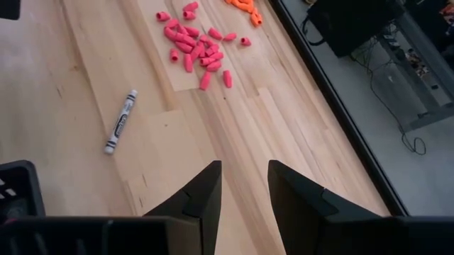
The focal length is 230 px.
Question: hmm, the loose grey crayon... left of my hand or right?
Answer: left

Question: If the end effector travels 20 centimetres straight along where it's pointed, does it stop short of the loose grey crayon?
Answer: no

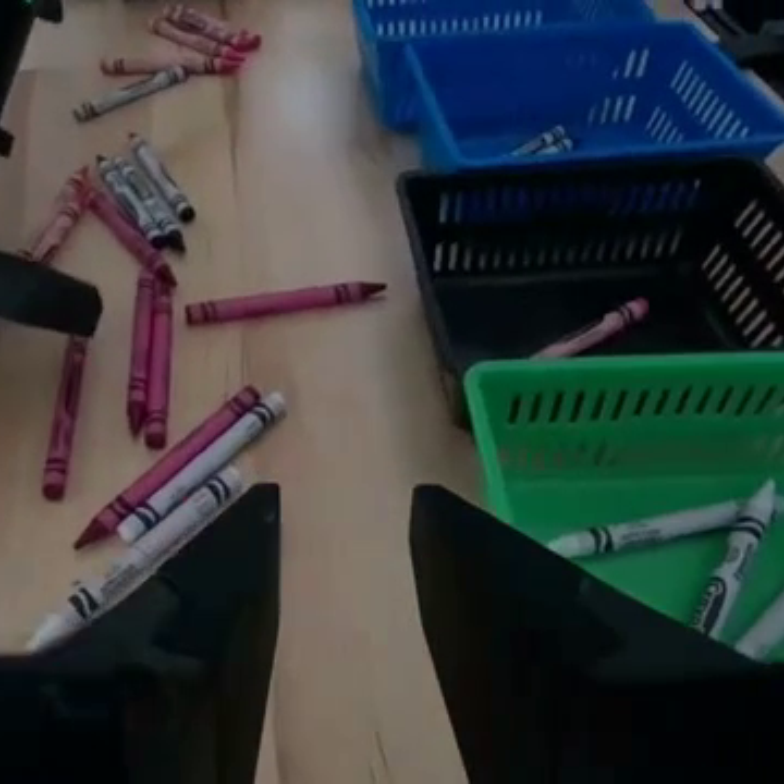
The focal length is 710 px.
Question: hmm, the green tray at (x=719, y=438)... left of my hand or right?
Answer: right

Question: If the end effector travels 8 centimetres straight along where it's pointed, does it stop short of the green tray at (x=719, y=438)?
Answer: yes

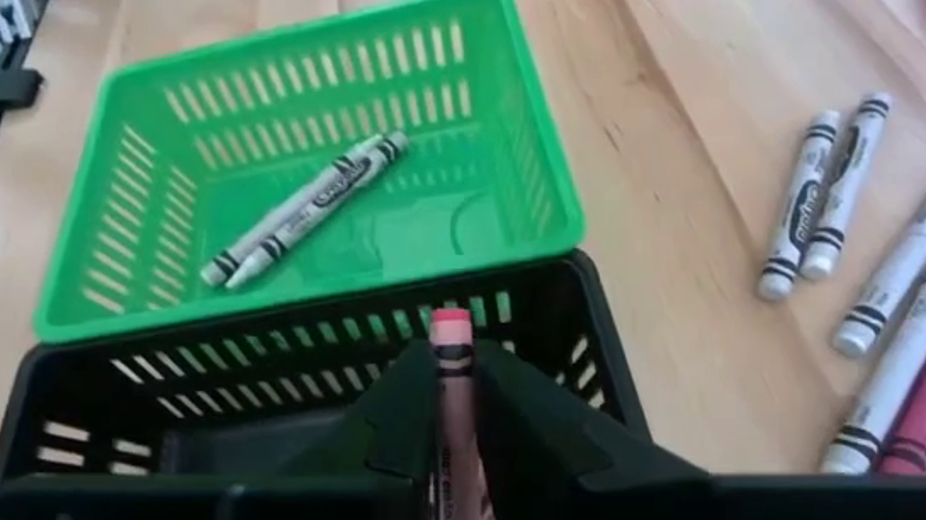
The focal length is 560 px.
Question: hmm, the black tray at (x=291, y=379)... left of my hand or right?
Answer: left

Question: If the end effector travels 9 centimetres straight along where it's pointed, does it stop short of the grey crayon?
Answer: yes

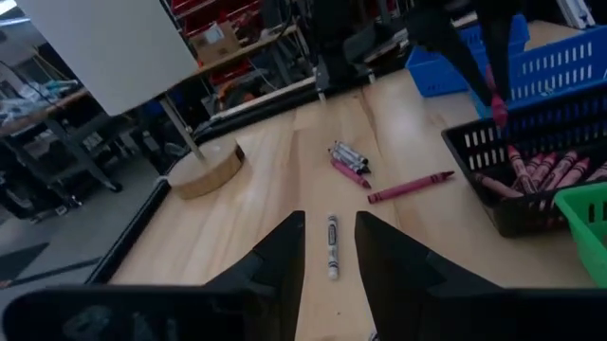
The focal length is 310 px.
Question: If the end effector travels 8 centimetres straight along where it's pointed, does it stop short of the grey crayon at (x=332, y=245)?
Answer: yes

